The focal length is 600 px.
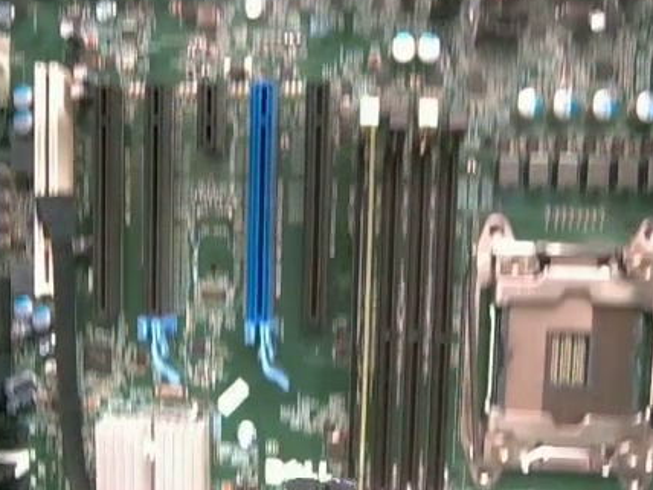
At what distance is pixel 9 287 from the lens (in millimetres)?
232

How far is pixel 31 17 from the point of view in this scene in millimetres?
236

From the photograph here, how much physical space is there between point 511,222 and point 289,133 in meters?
0.090

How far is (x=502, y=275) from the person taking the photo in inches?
8.90

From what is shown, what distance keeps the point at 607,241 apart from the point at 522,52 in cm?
7.7

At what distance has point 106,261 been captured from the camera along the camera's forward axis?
0.225 m

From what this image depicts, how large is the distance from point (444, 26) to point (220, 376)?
15.8cm

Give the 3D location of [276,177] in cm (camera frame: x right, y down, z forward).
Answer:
(-1.9, -2.6, 23.3)

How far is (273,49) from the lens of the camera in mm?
234

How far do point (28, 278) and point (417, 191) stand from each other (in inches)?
6.16

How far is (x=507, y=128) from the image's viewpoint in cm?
23.2

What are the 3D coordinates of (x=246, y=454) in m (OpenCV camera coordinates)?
(-0.032, 0.084, 0.233)

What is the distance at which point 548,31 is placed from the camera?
232 mm

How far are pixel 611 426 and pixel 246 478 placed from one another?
0.140 metres

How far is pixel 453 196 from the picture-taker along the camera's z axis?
23.0cm

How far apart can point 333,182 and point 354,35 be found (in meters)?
0.056

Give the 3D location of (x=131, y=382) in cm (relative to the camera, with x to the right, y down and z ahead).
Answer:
(-7.9, 5.5, 23.4)

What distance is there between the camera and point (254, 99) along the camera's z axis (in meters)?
0.224
